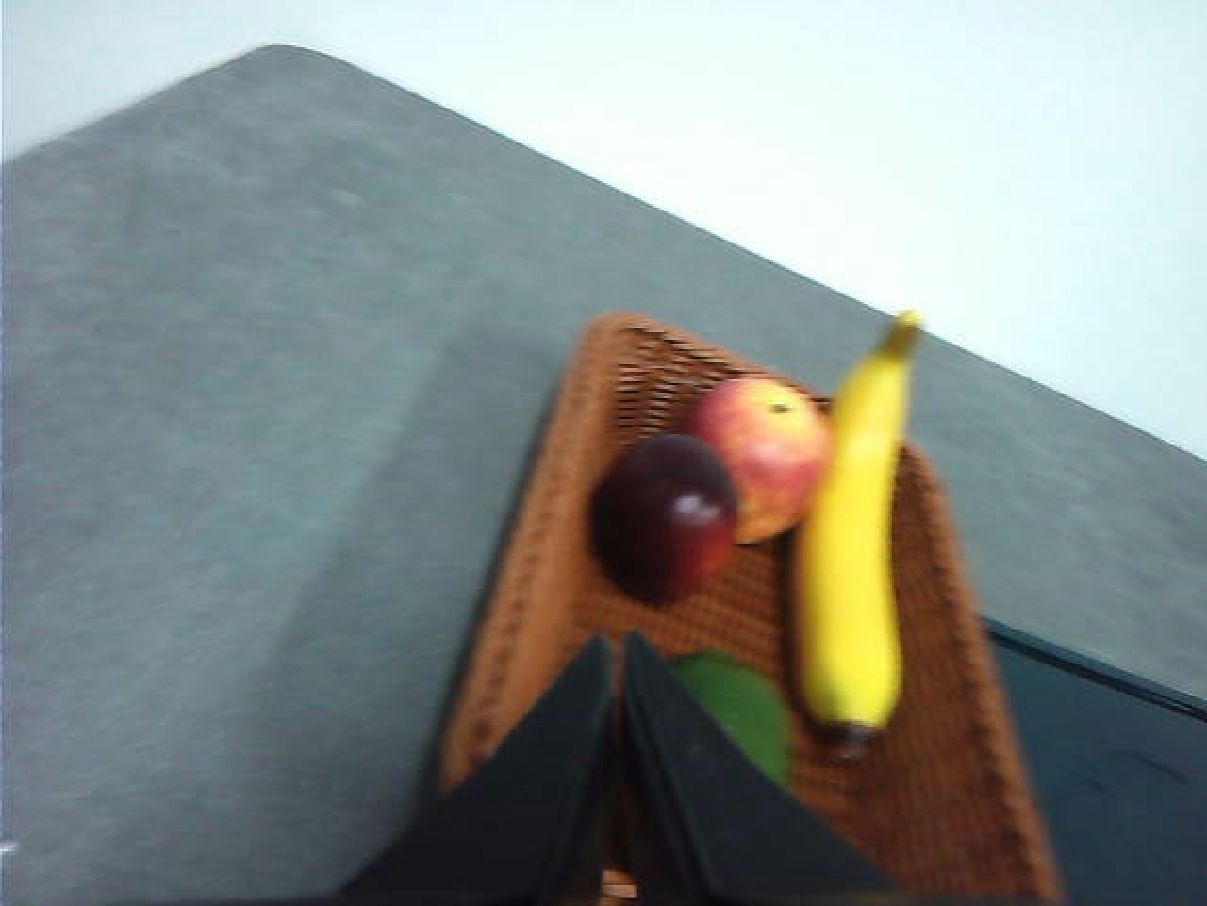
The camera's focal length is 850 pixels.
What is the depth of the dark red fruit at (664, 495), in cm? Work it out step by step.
Physical span ≈ 6.9 cm
Edges: (664, 435), (664, 601)
Span in the image = 601 − 435 = 166 px
Depth = focal length × physical span / span in the image = 850 × 6.9 / 166 = 35.3 cm
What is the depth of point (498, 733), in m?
0.228
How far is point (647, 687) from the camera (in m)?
0.102
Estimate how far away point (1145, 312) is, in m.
0.741
